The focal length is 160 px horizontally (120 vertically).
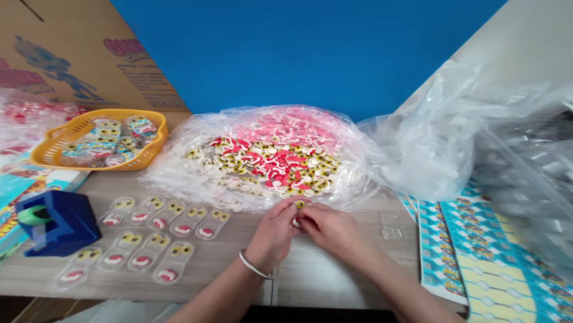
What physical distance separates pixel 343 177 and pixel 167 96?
1.994 ft

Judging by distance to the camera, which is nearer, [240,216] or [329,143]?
[240,216]

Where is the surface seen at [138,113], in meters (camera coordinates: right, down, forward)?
(-0.407, -0.176, 0.424)

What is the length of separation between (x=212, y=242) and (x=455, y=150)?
2.102 feet

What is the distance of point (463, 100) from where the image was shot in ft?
1.496

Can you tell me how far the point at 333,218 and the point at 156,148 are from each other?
1.512ft

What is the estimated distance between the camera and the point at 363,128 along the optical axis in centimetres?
46.2

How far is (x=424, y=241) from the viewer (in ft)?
1.180

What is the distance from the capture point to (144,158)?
37.3 centimetres

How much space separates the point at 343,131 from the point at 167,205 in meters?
0.482

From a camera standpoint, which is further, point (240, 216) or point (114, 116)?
point (114, 116)

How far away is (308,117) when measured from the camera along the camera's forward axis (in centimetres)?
42.2

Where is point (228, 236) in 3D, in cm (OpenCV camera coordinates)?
(-12.4, 21.0, 34.6)

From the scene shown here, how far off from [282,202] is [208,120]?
0.322 meters

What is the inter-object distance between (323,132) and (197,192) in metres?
0.356

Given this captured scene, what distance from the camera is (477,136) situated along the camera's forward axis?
42.6cm

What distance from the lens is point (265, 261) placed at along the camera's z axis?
0.237 meters

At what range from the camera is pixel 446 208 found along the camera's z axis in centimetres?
40.9

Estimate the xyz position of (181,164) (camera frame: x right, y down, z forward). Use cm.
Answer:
(-26.1, 0.8, 39.3)

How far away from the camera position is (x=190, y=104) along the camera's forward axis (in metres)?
0.411
